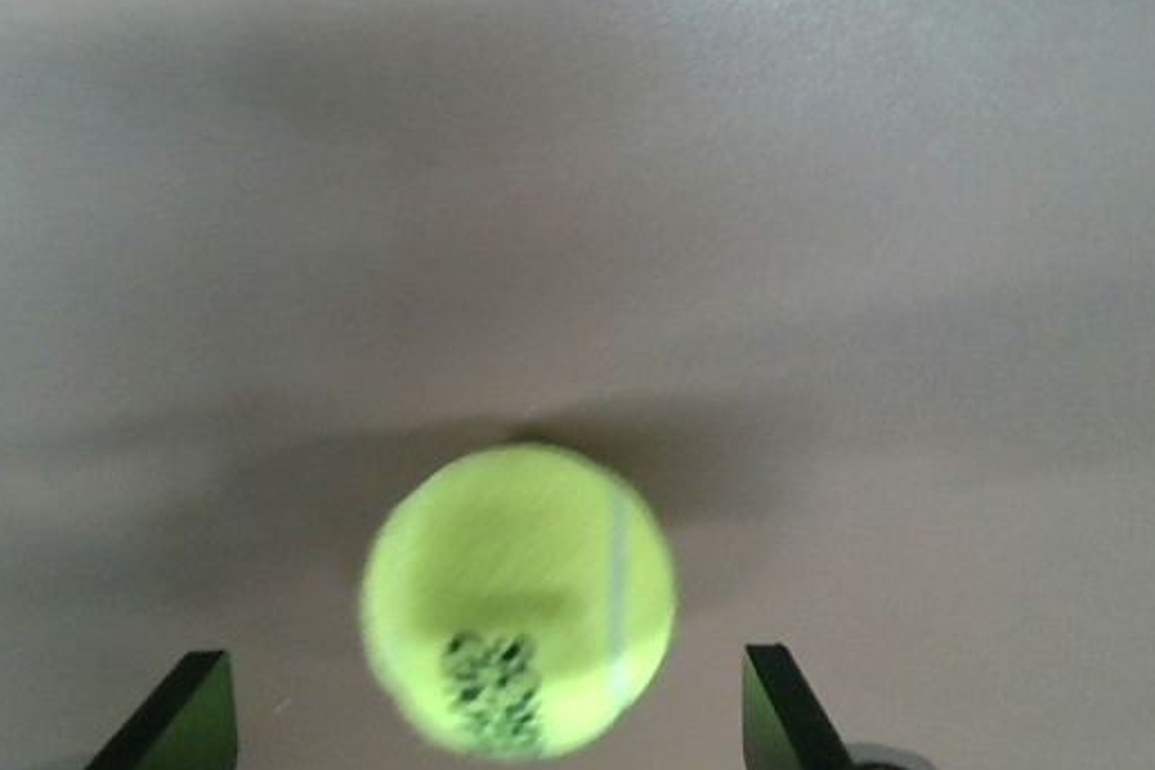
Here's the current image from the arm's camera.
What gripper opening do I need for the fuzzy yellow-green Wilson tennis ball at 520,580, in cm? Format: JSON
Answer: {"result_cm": 7.0}
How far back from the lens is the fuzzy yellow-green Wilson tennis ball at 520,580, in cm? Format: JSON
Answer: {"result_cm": 17.4}
